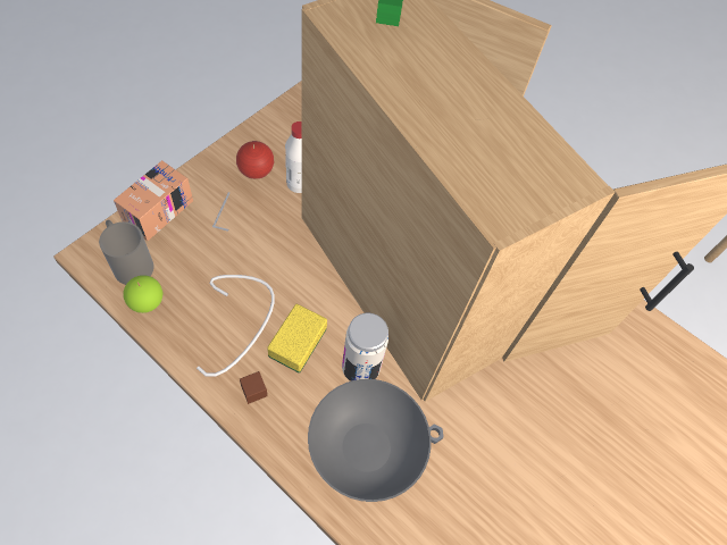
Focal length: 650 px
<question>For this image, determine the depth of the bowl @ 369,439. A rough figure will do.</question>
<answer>~105 centimeters</answer>
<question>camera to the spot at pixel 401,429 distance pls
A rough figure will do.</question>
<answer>~106 centimeters</answer>
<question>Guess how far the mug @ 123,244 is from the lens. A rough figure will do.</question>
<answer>~116 centimeters</answer>
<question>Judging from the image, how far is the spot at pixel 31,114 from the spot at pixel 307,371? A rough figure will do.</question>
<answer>~170 centimeters</answer>
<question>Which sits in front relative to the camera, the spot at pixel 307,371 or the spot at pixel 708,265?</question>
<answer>the spot at pixel 307,371</answer>
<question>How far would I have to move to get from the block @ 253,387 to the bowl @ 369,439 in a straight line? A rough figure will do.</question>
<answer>~21 centimeters</answer>
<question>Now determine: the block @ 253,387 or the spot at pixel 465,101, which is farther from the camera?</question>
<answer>the block @ 253,387</answer>
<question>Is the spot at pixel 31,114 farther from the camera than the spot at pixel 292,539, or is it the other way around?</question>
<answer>the spot at pixel 31,114</answer>
